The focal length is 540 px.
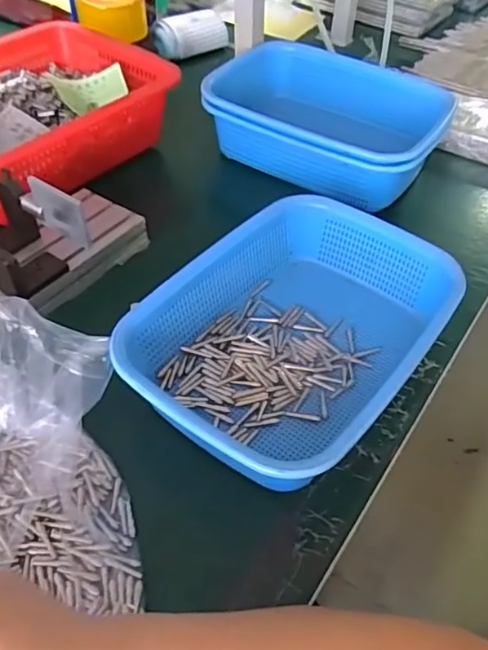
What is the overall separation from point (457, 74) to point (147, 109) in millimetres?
483

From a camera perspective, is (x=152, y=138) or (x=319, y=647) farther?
(x=152, y=138)

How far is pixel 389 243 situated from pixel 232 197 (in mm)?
296

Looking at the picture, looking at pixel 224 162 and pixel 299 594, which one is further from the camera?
pixel 224 162

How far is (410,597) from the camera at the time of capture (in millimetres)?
990

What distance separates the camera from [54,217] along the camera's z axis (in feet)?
1.690

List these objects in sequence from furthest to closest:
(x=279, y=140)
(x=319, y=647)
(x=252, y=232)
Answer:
(x=279, y=140), (x=252, y=232), (x=319, y=647)

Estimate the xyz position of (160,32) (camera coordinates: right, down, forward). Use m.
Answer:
(-0.124, -0.442, 0.870)

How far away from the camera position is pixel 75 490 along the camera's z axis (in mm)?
404

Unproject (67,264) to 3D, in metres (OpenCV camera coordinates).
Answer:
(-0.169, -0.056, 0.542)

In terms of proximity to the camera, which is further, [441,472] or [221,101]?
[441,472]

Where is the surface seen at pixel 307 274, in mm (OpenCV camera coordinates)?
(67, -52, 568)

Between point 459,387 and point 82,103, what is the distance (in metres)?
1.079

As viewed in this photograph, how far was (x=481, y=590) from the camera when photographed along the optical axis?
1053mm

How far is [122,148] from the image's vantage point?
68.6 cm

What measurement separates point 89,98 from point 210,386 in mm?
425

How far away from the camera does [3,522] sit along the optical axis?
1.274 feet

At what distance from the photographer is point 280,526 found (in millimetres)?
393

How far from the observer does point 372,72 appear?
0.733 metres

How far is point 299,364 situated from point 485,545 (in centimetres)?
87.2

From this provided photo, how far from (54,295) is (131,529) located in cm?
24.8

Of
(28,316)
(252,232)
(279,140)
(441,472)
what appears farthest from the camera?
(441,472)

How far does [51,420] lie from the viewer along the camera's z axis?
15.81 inches
